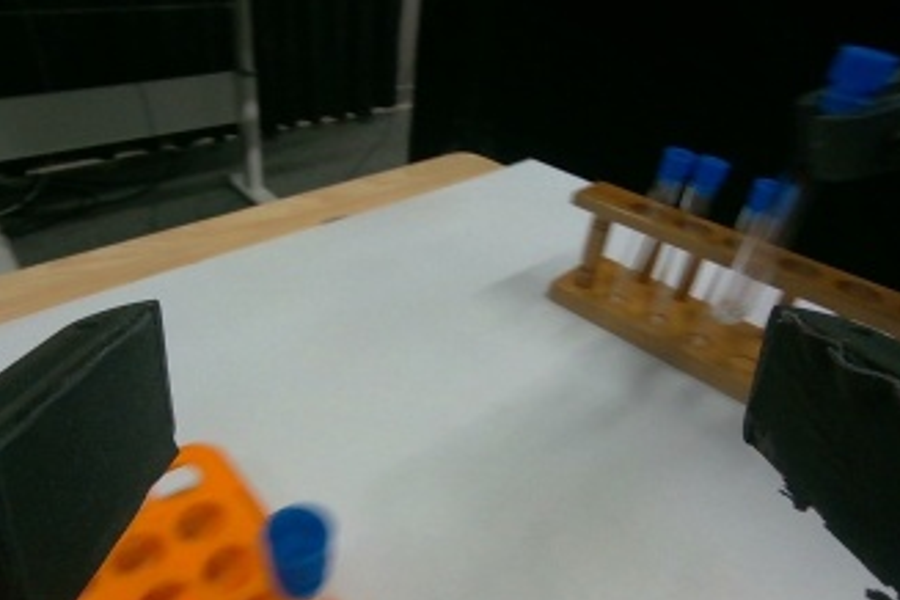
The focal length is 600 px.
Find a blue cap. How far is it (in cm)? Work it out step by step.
Pixel: (293, 529)
Endpoints: (271, 551), (326, 551)
Size in the image = 326 − 271 = 55 px
Physical size ≈ 1.2 cm
Distance = focal length × physical size ÷ size in the image = 600 × 1.2 ÷ 55 = 13.1 cm
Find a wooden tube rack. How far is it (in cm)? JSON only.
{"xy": [708, 348], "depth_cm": 38.1}
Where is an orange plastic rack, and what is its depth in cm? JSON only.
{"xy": [180, 582], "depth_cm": 19.8}
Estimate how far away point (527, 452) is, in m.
0.318
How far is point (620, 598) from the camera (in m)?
0.253
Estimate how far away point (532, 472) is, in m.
0.307
